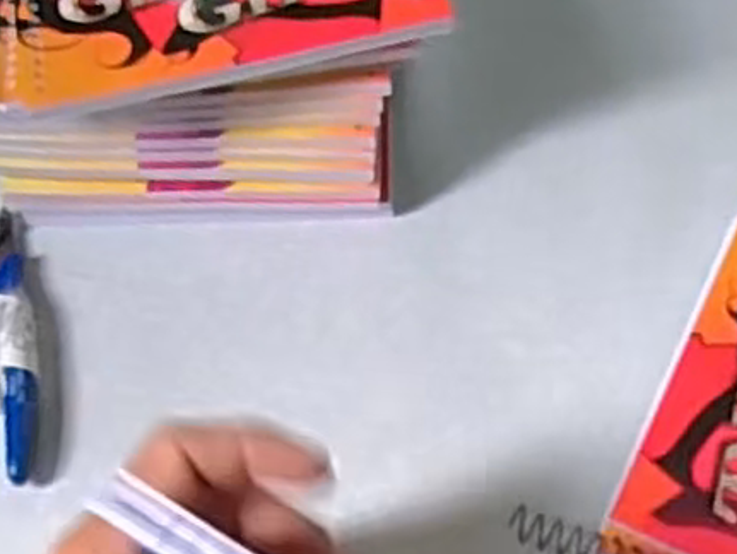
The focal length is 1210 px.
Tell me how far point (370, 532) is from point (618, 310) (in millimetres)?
122

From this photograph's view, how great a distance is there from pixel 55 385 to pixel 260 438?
0.15 metres

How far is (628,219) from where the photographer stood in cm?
46.8

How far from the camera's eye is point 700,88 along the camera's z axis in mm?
501

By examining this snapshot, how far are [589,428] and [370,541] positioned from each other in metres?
0.08

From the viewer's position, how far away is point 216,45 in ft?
1.32

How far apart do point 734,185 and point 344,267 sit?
15.3 cm

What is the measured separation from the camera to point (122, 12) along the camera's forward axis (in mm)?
415

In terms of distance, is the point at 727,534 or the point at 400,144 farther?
the point at 400,144

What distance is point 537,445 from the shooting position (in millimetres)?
417

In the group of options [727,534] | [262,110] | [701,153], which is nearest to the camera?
[727,534]

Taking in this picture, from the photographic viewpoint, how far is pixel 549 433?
419 millimetres

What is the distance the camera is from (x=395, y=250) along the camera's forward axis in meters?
0.47

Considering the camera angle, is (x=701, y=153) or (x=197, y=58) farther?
(x=701, y=153)

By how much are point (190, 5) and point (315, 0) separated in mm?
44

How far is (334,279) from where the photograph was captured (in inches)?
18.27

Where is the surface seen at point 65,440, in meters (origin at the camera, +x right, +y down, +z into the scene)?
(-0.108, 0.058, 0.426)

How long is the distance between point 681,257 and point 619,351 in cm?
4.8

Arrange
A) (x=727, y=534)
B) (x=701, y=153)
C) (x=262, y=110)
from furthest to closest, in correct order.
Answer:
(x=701, y=153) > (x=262, y=110) > (x=727, y=534)

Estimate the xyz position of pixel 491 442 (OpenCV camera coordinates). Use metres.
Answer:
(0.041, 0.056, 0.420)

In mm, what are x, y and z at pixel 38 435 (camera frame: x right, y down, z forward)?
(-117, 56, 426)

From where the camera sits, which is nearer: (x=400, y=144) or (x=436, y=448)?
(x=436, y=448)

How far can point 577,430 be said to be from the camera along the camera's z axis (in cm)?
41.9
